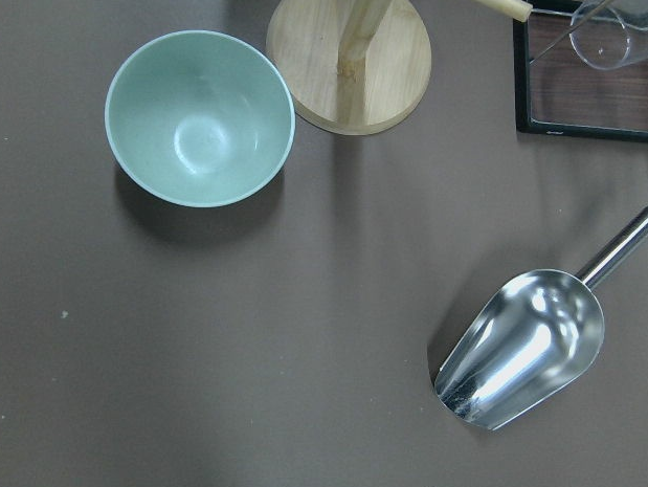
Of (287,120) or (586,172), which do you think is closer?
(287,120)

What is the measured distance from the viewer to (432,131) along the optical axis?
0.44 m

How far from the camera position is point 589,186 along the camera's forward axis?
1.517ft

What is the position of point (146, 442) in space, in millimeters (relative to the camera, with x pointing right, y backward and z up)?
(-136, -369, -152)

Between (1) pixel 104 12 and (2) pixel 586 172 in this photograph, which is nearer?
(1) pixel 104 12

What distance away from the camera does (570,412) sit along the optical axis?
0.43 metres

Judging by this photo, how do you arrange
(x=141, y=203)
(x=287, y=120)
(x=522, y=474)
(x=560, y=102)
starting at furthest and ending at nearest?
(x=560, y=102) > (x=522, y=474) > (x=141, y=203) > (x=287, y=120)

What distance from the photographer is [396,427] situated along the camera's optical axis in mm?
403

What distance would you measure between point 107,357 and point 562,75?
0.48 metres

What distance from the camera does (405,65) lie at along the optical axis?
1.423ft

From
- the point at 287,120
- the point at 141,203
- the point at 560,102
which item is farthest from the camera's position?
the point at 560,102

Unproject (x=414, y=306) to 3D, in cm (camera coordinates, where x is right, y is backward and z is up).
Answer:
(7.8, -41.8, -5.4)

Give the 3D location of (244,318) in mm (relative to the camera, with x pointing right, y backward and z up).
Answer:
(-65, -393, -61)

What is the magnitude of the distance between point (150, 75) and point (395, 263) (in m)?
0.25

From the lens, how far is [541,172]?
0.46 meters

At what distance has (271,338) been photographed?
394 mm

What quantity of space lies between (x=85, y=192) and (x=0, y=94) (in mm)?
103

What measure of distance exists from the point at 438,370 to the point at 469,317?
0.177 feet

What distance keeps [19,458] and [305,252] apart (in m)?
0.26

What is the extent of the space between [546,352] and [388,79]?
27.2cm

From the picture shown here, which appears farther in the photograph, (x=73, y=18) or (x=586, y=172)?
(x=586, y=172)

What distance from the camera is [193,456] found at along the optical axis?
1.226 ft

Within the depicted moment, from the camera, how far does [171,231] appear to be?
391 millimetres
